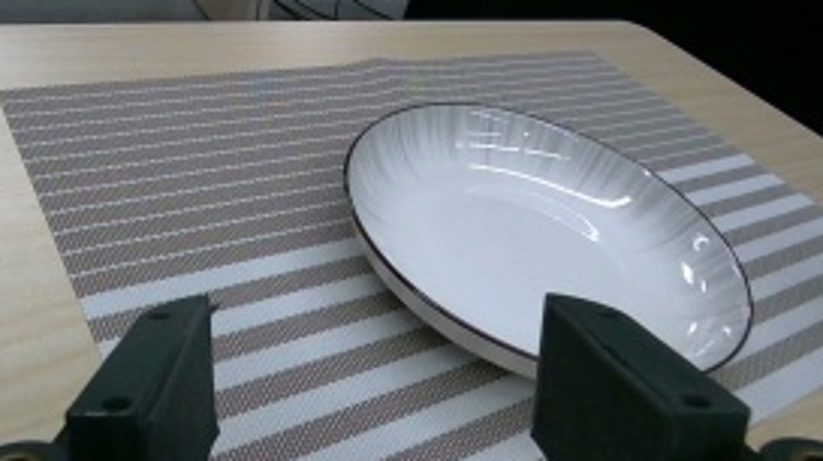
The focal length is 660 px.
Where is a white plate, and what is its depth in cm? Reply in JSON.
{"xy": [507, 212], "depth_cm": 33.9}
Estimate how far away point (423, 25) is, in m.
0.501
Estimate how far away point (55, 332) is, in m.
0.231
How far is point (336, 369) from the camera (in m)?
0.245
